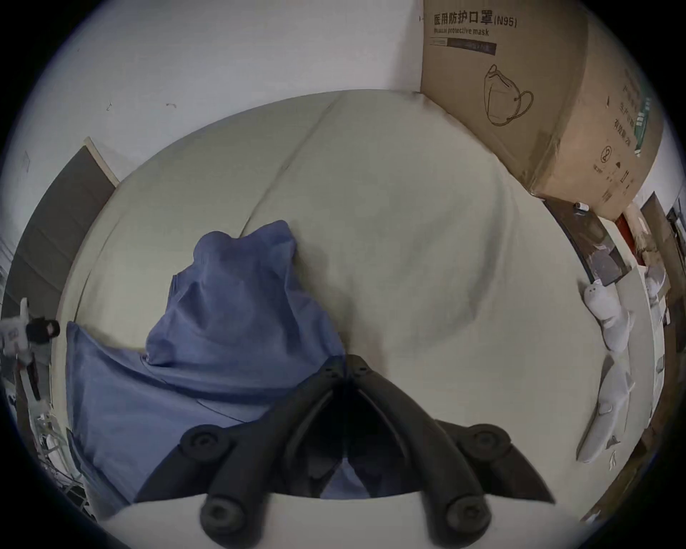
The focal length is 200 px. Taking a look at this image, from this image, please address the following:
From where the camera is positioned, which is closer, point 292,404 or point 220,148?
point 292,404

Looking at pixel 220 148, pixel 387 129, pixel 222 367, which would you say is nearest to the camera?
pixel 222 367

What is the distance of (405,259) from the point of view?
0.162 metres

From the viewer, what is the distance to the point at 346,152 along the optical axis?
0.826 feet

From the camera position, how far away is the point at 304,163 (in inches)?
9.66

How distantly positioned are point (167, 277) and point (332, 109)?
0.465 metres

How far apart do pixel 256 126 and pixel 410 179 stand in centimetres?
40.0

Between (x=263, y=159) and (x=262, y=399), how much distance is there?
314 mm

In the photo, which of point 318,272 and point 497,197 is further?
point 497,197

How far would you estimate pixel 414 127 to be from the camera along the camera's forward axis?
0.968ft

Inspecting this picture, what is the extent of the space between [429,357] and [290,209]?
187mm

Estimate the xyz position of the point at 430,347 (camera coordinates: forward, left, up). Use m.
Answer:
(0.127, -0.061, -0.050)

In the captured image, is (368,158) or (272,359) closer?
(272,359)

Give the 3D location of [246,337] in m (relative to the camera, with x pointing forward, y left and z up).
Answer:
(0.132, 0.070, -0.045)

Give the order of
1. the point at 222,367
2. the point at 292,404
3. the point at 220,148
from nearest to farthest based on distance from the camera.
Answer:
the point at 292,404
the point at 222,367
the point at 220,148

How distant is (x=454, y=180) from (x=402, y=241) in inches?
5.10

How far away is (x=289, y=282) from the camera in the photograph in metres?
0.154

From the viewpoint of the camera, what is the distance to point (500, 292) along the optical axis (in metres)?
0.140

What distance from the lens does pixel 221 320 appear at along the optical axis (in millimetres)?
137

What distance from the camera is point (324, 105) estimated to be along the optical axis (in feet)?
1.291

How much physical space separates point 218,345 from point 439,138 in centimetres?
41.2

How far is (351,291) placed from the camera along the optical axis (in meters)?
0.152

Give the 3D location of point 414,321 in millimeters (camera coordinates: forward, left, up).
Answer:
(137, -51, -33)
